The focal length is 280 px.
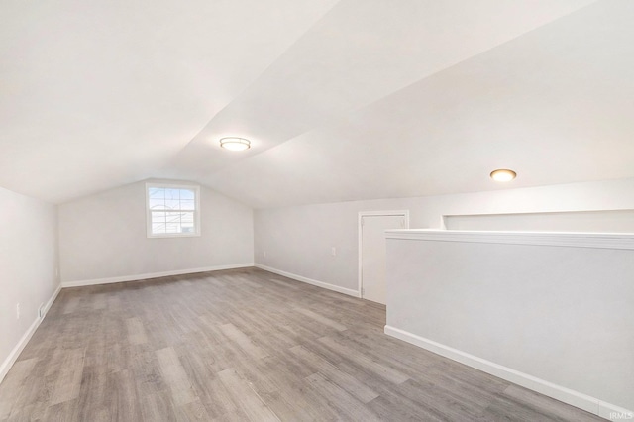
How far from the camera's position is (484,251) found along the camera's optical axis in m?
2.43

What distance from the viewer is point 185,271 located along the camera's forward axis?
6.70 m

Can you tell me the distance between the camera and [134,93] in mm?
1626

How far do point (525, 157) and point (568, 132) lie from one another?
0.38 meters

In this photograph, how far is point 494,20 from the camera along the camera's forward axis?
1356 millimetres

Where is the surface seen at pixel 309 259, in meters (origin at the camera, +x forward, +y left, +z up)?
(5.68, 0.15, -0.96)

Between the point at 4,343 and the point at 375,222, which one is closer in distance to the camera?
the point at 4,343

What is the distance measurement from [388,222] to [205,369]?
9.60ft

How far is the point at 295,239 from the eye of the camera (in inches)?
240

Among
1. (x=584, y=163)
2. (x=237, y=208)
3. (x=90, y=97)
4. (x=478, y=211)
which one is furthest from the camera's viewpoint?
(x=237, y=208)

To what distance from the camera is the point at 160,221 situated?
6.50 m

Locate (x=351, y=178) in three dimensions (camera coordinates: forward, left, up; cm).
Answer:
(396, -48, 45)

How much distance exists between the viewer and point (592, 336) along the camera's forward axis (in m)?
1.90

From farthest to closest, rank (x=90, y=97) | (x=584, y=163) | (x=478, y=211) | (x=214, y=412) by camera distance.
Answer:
(x=478, y=211) > (x=584, y=163) > (x=214, y=412) > (x=90, y=97)

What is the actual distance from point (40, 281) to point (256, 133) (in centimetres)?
350

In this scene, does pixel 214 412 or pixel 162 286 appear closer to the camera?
pixel 214 412

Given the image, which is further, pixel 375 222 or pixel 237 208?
pixel 237 208

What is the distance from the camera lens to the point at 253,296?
15.7 ft

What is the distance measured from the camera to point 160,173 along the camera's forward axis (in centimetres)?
565

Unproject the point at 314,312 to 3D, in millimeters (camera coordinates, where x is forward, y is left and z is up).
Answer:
(3926, 34, -1402)

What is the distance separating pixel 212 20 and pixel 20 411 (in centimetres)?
279

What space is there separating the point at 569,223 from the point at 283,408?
9.89 feet

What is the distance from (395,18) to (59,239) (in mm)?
6738
